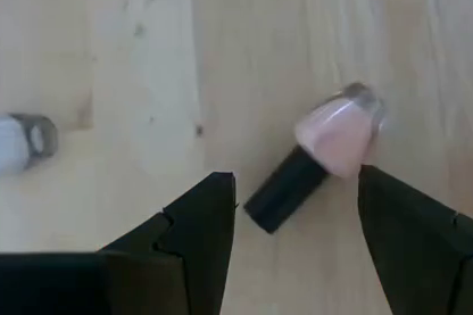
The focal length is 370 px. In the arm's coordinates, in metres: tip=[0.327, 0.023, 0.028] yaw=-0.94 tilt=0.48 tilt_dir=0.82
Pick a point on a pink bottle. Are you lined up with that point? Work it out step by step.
Pink bottle: at (317, 152)
Going straight down, the gripper lands at: (295, 175)
Offset right in the image ~ 0.008 m
Offset up in the image ~ 0.008 m
Image right, in the arm's axes = (cos(yaw), sin(yaw)) = (cos(-0.94), sin(-0.94)) = (0.590, -0.808)
Image up, in the arm's axes = (-sin(yaw), cos(yaw)) = (0.808, 0.590)
Move = offset right * image right + offset up * image up = 0.008 * (0.590, -0.808) + 0.008 * (0.808, 0.590) = (0.011, -0.002) m
Target = tip + move = (0.327, 0.023) + (0.011, -0.002) = (0.338, 0.021) m
Distance to move = sqrt(0.011**2 + (-0.002)**2) = 0.011 m
Lined up (within 0.02 m)? 0.011 < 0.02, so yes
